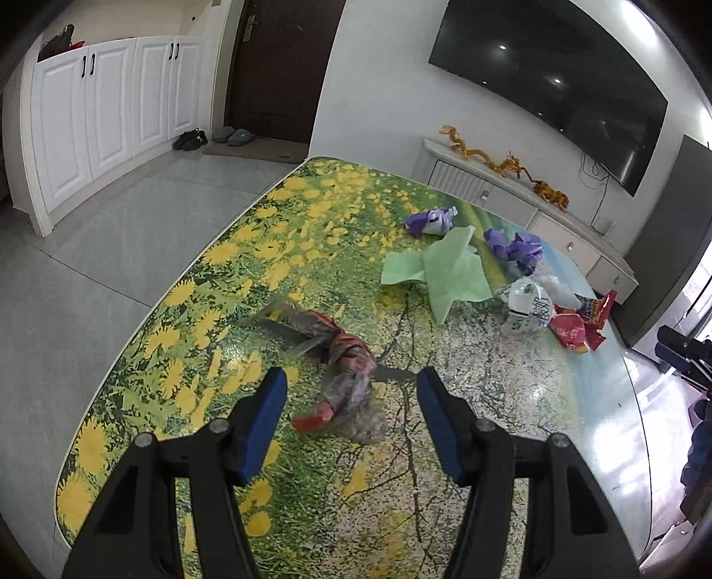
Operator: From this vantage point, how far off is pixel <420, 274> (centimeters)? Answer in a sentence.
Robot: The depth of pixel <420, 274> is 21.9 centimeters.
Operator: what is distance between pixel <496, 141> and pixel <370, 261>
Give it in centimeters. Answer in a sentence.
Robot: Measured point to point, pixel <496, 141> and pixel <370, 261> are 142.6 centimeters apart.
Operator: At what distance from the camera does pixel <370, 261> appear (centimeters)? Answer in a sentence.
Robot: From the viewpoint of this photo, pixel <370, 261> is 26.0 centimeters away.
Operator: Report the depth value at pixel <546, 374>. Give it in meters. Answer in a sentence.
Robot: Pixel <546, 374> lies at roughly 0.210 meters from the camera.
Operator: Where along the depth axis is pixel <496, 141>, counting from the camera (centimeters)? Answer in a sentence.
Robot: The estimated depth of pixel <496, 141> from the camera is 114.4 centimeters.
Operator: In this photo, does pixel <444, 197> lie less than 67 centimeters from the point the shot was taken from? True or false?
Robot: True
